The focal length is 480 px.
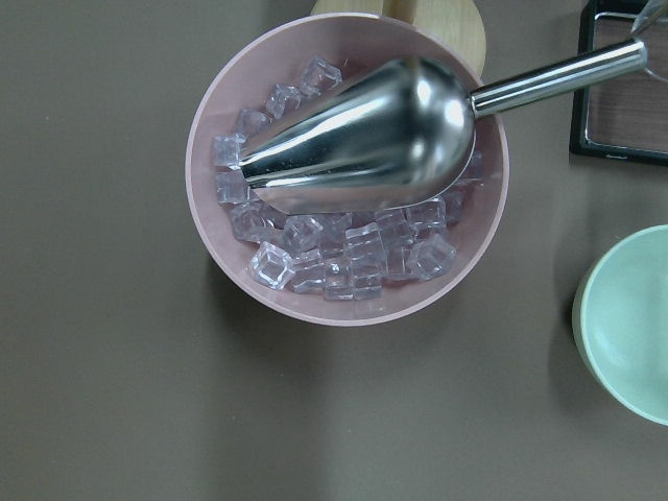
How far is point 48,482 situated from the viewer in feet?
1.22

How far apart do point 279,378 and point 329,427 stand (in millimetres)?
54

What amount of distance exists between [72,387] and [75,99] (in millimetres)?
238

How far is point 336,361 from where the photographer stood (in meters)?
0.38

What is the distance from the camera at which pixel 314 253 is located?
33.6 cm

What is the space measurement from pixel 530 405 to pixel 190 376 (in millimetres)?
267

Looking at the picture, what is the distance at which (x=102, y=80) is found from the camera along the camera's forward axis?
410mm

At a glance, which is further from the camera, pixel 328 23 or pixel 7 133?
pixel 7 133

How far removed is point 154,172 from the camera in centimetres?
40.1

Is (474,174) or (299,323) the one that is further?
(299,323)

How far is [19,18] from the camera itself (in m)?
0.42

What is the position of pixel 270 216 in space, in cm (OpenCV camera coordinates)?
(-4.5, -2.3, 33.9)

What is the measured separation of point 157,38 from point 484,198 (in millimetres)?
307

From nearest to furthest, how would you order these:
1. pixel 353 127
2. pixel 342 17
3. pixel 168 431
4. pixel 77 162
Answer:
pixel 353 127 < pixel 342 17 < pixel 168 431 < pixel 77 162

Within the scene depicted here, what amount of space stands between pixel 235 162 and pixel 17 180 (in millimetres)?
210

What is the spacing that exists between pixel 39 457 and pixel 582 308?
421 millimetres

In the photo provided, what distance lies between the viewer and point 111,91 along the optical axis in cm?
40.9

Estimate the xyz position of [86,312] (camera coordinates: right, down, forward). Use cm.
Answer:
(-20.0, 5.1, 38.8)

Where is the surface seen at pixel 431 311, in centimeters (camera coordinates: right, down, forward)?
(7.7, 5.0, 38.5)

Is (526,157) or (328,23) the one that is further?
(526,157)

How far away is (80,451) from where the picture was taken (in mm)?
376

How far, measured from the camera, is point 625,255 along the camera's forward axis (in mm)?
354

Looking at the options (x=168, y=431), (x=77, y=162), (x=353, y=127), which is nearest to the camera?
(x=353, y=127)
